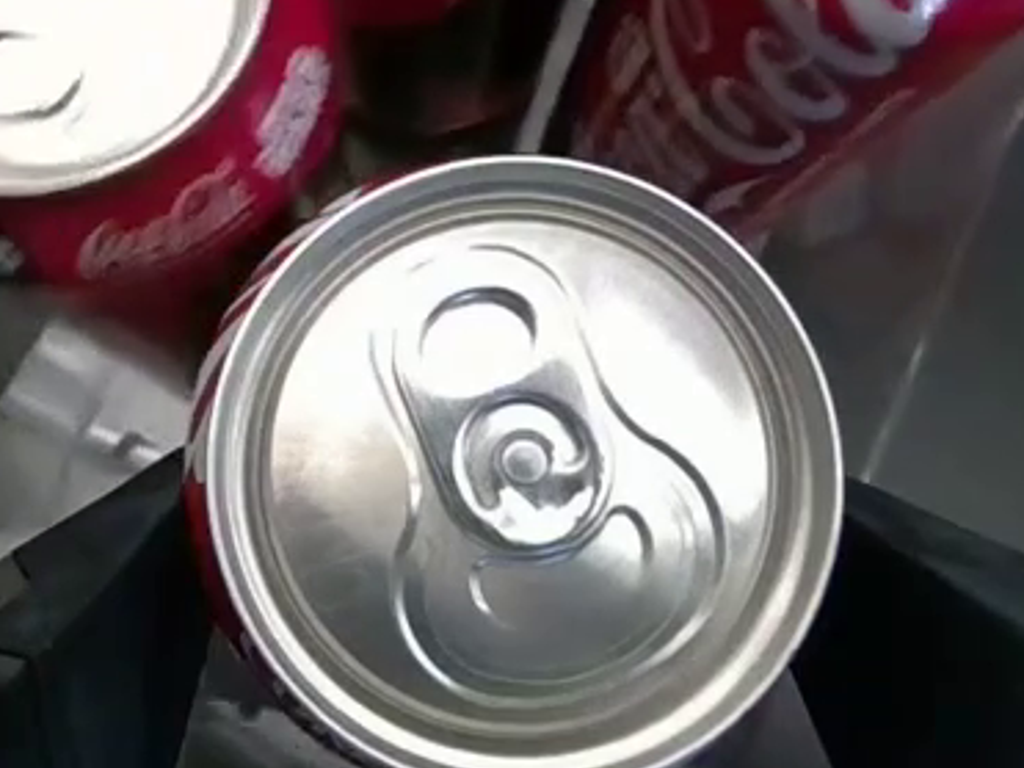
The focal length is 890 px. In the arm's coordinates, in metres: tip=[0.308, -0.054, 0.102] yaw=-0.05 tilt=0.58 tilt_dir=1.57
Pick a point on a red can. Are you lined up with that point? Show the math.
Red can: pixel (509, 471)
Spot straight below the gripper: (490, 476)
Error right in the image ≈ 0.000 m
Error up in the image ≈ -0.001 m
Image right, in the arm's axes = (cos(yaw), sin(yaw)) = (cos(-0.05), sin(-0.05)) = (0.999, -0.050)
Image up, in the arm's axes = (-sin(yaw), cos(yaw)) = (0.050, 0.999)
Move = error right × image right + error up × image up = 0.000 × (0.999, -0.050) + (-0.001) × (0.050, 0.999) = (0.000, -0.001) m
New position = tip + move = (0.308, -0.054) + (0.000, -0.001) = (0.308, -0.055) m
Distance to move = √(0.000² + (-0.001)²) = 0.001 m
Lined up (within 0.02 m)? 0.001 < 0.02, so yes
